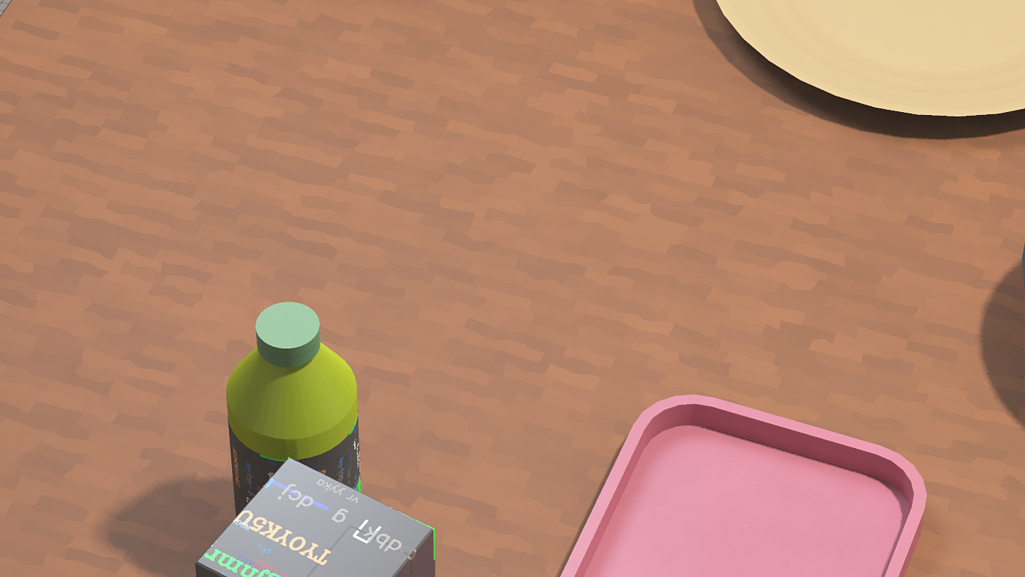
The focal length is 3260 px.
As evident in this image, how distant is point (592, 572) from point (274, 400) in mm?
193

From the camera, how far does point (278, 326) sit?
1527 mm

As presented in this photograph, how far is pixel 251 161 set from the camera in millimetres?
1818

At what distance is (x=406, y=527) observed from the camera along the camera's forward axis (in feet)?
4.523

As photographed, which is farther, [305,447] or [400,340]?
[400,340]

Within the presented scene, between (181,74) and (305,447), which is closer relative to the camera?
(305,447)

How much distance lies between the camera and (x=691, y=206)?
1.796 metres

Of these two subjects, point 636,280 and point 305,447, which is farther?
point 636,280

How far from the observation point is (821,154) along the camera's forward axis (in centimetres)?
182.6

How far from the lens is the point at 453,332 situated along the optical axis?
5.674 ft

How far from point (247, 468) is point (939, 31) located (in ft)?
1.805

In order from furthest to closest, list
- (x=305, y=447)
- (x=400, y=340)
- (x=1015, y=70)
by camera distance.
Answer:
(x=1015, y=70), (x=400, y=340), (x=305, y=447)

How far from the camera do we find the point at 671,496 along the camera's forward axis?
1648 mm

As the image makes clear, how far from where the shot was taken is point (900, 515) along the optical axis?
1641 mm

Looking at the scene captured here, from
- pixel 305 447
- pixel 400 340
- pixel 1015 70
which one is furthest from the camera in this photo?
pixel 1015 70

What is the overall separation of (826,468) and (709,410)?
0.066 meters

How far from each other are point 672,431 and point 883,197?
21.4 cm

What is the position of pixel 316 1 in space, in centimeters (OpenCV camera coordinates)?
(-11.5, -16.9, 191.2)

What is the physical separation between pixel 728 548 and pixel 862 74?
35.4cm

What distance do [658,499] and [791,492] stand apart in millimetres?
68

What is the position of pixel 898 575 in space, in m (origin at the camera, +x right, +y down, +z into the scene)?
(0.189, 0.140, 1.593)

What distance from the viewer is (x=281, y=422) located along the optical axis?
5.044 feet

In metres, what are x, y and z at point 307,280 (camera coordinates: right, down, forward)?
(-0.110, -0.005, 1.755)
